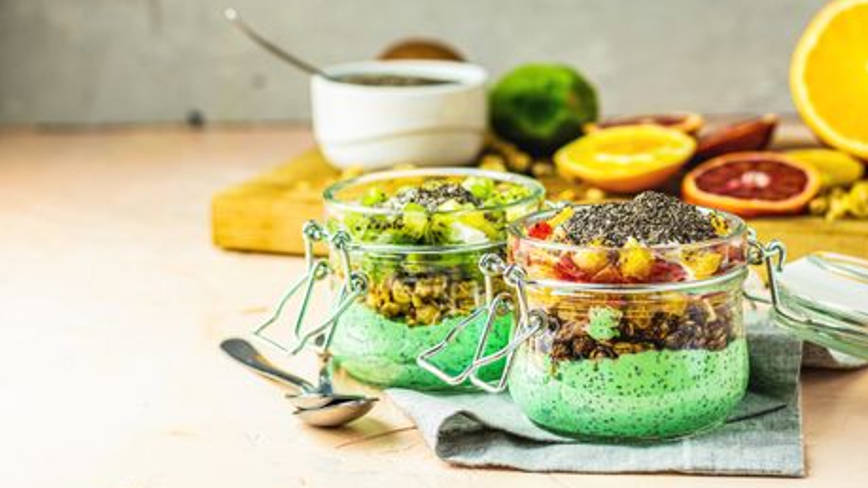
What's the depth of the point at (205, 297) in this frame?
1. 321 mm 2. 592 mm 3. 174 mm 4. 1092 mm
Answer:
4
What's the distance to the glass jar at (405, 275) from the camera position?
1. 907 mm 2. 1494 mm
Answer:
1
Identify the one closer to the camera: the white ceramic bowl at (399, 114) or the gray linen napkin at (708, 453).
1. the white ceramic bowl 2. the gray linen napkin
Answer:
2
quick check: the point at (112, 52) or the metal spoon at (303, 386) closer to cam?
1. the metal spoon at (303, 386) 2. the point at (112, 52)
Answer:
1
Work out how far the point at (178, 407) is from the camera's viewpoint.
1. 924 mm 2. 1368 mm 3. 2025 mm 4. 2998 mm
Answer:
1
Give the 3D distance separating the glass jar at (405, 275) and the gray linen napkin at (708, 453).
1. 80 mm 2. 46 mm 3. 139 mm
Answer:
3
I need the actual distance from the metal spoon at (303, 386) to the white ceramic bowl at (399, 114), not the on-screen one.
1. 344 mm 2. 1404 mm 3. 695 mm
Answer:
1
The point at (377, 76) — depth?
1. 3306 mm 2. 1303 mm 3. 2076 mm 4. 818 mm
Answer:
2
